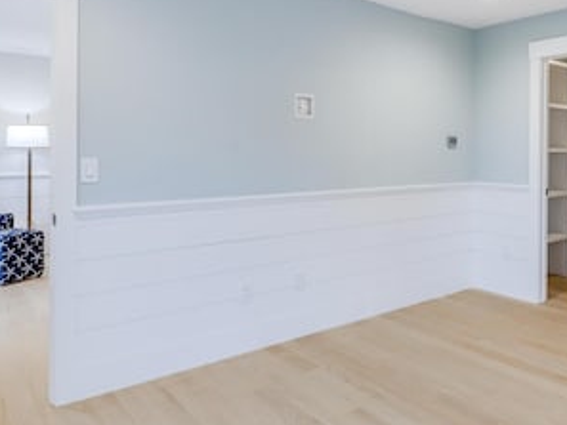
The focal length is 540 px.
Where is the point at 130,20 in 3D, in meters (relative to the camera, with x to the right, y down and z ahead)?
(-0.81, -1.07, 3.07)

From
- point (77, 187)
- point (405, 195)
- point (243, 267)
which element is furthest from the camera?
point (405, 195)

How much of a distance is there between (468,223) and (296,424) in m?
2.75

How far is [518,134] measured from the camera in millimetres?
4276

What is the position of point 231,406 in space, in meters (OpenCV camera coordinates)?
(-0.22, 0.96, 2.93)

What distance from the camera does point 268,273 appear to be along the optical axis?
3.68 meters

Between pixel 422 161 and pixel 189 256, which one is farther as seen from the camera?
pixel 422 161

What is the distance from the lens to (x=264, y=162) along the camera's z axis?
3.59 meters

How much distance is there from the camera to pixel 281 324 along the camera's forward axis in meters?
3.75

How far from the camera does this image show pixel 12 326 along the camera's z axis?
4.43m

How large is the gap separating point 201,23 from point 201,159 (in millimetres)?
810

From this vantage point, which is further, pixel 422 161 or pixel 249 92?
pixel 422 161

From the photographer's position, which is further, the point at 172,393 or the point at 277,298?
the point at 277,298

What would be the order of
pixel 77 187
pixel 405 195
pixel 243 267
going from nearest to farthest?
pixel 77 187 → pixel 243 267 → pixel 405 195

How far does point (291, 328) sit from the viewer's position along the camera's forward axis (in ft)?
12.4

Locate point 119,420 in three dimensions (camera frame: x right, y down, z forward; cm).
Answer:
(-74, 97, 290)

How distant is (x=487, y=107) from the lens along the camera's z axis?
4.53 meters

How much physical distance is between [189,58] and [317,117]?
98 centimetres

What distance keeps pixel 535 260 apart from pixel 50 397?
11.3 ft

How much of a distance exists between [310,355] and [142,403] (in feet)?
3.23

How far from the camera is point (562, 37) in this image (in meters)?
3.80

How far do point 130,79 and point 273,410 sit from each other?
190cm

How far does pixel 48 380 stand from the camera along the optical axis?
3391 mm
